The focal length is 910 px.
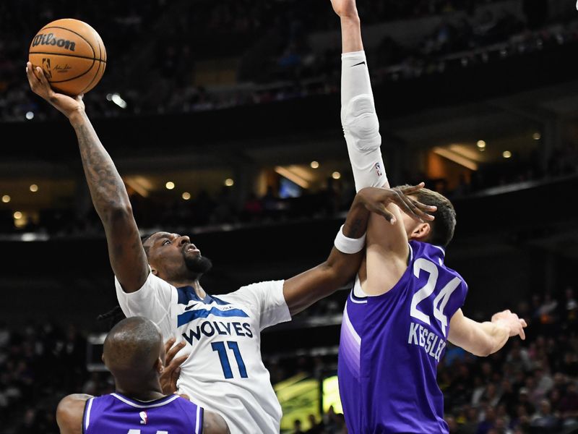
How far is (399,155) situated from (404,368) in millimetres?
21546

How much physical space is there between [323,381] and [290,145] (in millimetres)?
12444

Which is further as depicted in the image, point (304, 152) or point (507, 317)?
point (304, 152)

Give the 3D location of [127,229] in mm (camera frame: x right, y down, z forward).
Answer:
(-751, 59, 4207)

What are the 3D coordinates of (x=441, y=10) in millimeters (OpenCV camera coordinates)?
(4202, -5672, 24891)

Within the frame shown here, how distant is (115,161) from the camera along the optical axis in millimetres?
26812

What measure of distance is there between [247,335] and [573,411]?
737 centimetres

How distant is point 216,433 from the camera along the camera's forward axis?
138 inches

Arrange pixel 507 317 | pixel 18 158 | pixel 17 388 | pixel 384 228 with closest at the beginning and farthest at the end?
1. pixel 384 228
2. pixel 507 317
3. pixel 17 388
4. pixel 18 158

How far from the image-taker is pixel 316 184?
27484 millimetres

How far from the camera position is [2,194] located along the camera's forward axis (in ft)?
96.0

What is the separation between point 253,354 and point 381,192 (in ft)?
3.95

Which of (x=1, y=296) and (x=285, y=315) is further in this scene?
(x=1, y=296)

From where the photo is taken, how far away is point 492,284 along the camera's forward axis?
2353 centimetres

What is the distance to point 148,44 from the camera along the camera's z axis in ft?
94.9

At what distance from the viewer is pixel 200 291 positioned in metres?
4.88

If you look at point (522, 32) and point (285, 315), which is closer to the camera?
point (285, 315)

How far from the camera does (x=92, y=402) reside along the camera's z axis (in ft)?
11.4

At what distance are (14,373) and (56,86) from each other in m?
16.7

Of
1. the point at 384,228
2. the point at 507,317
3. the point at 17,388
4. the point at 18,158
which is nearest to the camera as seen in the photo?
the point at 384,228

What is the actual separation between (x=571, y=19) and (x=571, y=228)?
196 inches

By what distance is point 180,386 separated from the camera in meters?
4.49

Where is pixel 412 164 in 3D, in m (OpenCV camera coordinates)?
(3.43, -1.46, 25.23)
